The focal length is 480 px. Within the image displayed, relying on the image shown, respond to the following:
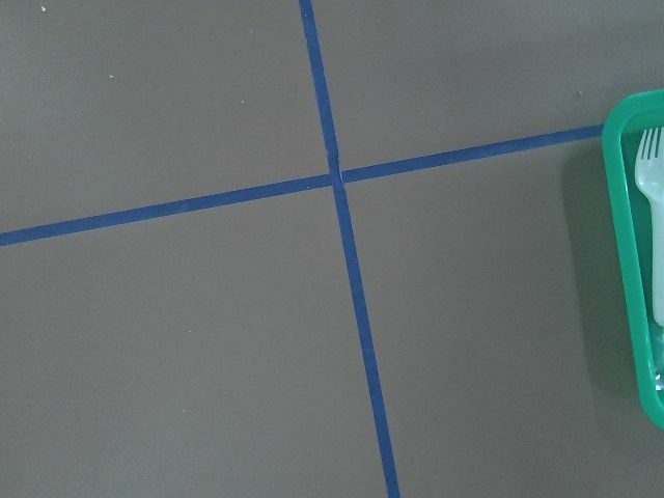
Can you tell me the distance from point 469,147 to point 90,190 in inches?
12.05

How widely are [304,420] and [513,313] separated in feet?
0.627

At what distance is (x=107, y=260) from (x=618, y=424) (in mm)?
440

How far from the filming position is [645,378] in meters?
0.361

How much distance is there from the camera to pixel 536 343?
15.57 inches

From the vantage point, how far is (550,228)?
39.4cm

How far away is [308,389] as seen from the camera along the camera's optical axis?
391mm

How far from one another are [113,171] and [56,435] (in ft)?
0.711

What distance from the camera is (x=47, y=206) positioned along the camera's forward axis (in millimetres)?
383

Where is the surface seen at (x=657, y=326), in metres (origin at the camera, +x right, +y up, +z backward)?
(0.266, -0.061, -0.392)

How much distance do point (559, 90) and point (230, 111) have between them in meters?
0.268

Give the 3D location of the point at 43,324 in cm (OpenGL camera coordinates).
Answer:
(-23.1, -5.9, -38.4)

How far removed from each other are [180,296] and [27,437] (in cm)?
16.7

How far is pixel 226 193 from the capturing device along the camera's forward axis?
0.387 m

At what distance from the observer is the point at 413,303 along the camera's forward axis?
0.392 meters

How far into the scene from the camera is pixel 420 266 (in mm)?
392

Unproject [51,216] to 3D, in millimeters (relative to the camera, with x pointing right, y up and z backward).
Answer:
(-224, 28, -383)

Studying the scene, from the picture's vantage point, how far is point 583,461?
0.398 m
